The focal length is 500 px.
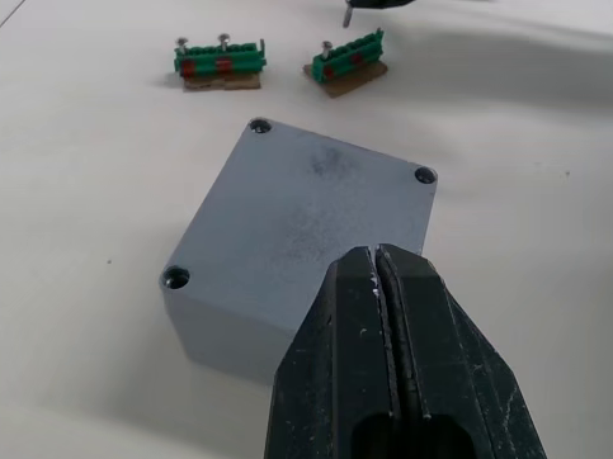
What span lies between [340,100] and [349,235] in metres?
0.141

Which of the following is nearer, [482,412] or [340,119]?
[482,412]

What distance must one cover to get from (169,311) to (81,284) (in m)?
0.066

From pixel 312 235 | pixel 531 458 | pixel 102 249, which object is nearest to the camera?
pixel 531 458

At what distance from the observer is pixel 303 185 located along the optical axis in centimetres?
16.8

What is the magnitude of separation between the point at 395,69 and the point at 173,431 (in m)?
0.229

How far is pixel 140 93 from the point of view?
0.882ft

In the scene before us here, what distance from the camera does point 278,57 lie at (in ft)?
0.966

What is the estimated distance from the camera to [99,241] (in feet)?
0.699

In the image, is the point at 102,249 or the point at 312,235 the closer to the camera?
the point at 312,235

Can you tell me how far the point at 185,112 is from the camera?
0.263 metres

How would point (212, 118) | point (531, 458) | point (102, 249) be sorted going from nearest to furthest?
point (531, 458) → point (102, 249) → point (212, 118)

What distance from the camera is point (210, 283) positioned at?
0.144m

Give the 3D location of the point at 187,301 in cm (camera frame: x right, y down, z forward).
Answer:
(-3.4, 2.0, 14.4)

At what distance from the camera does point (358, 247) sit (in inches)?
3.64

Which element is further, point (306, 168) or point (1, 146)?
point (1, 146)

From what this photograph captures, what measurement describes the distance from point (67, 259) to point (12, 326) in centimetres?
3.2

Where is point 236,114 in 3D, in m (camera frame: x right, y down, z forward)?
(-0.037, -0.061, 0.265)

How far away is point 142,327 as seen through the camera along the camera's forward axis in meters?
0.191

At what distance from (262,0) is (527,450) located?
328 millimetres

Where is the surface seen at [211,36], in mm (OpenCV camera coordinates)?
(-57, -117, 302)

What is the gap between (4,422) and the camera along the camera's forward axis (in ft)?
0.555

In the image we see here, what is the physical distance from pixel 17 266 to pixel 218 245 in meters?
0.104
